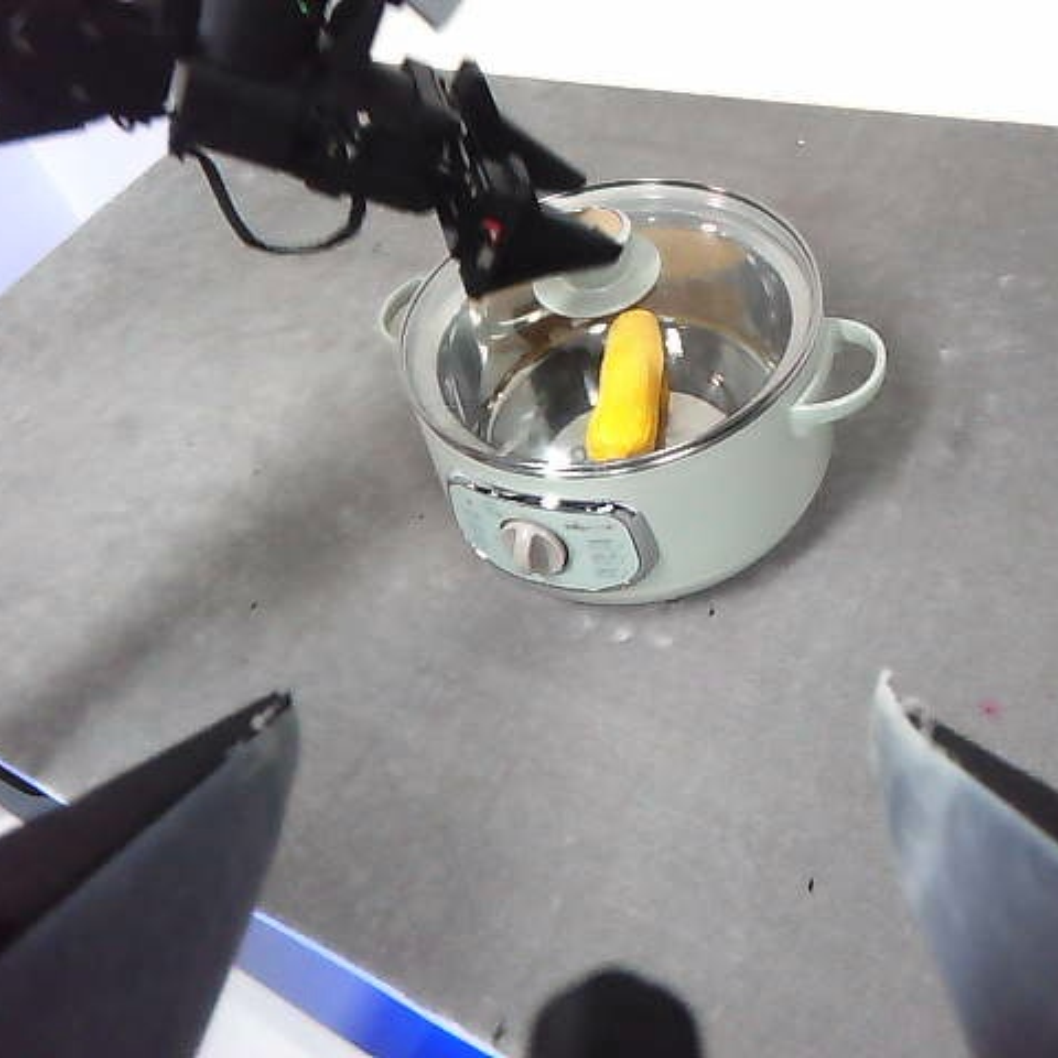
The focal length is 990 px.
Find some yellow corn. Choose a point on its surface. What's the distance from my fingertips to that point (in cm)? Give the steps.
Where the fingertips would meet: at (600, 717), depth ≈ 13.4 cm
Yellow corn: at (631, 380), depth ≈ 59.8 cm
Forward = object depth - fingertip depth = 59.8 - 13.4 = 46.4 cm
Right of the fingertips ≈ 1.8 cm
Down from the fingertips ≈ -11.4 cm
Total distance = √(forward² + right² + down²) = √(46.4² + 1.8² + (-11.4)²) = 47.8 cm
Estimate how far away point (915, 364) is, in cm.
67.0
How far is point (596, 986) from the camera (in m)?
0.452
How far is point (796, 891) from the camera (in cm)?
48.2
